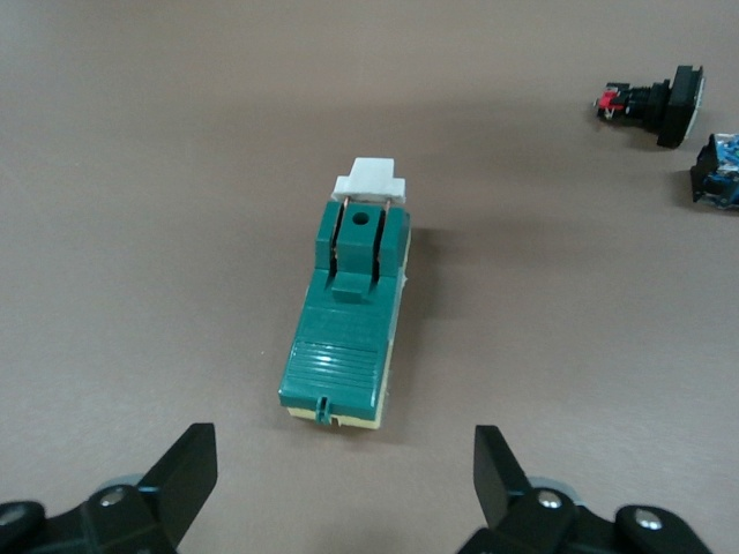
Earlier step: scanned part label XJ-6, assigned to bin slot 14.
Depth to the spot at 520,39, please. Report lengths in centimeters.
40.7 cm
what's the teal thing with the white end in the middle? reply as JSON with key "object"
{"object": "knife switch"}
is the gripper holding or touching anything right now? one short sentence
No, the gripper is open and isn't holding or touching anything.
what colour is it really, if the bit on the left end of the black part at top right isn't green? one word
Red
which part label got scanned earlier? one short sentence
The scanned part label was XJ-6.
